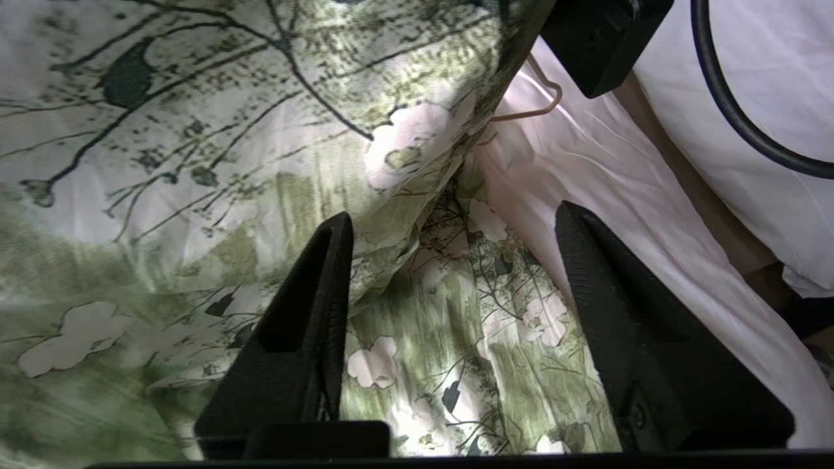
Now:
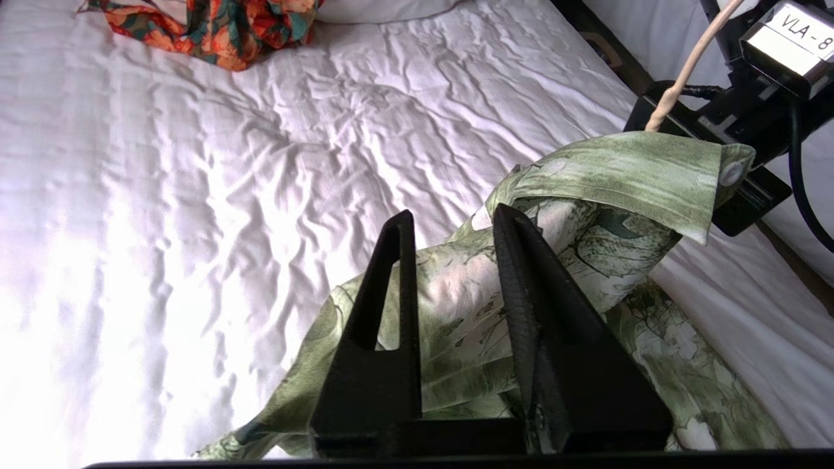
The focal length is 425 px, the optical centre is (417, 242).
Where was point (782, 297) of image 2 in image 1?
[679, 248]
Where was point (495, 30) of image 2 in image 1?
out of view
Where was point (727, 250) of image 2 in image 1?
[619, 189]
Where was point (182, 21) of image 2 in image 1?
out of view
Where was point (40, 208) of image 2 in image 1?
out of view
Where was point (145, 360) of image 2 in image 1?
out of view
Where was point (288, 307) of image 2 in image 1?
out of view
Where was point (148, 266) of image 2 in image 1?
out of view
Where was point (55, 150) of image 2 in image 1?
out of view
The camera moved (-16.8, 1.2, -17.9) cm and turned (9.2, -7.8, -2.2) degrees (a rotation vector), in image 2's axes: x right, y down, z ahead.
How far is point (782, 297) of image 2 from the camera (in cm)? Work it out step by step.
Same point in image 1: (679, 248)
Lens distortion: small
Without the rotation = (679, 248) rotated by (-9.2, 7.8, 2.2) degrees = (771, 334)
Disparity in y = 334 - 297 = 37 px
Pixels from centre = 334 - 242 = 92 px
Depth = (focal length * move down - pixels from centre * move ahead) / disparity = (425 * 1.2 - 92 * (-17.9)) / 37 = (510 - (-1646.8)) / 37 = 2156.8 / 37 = 58.3 cm
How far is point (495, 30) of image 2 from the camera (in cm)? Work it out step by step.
Same point in image 1: out of view, so can't triangulate
Depth ~ 93.4 cm
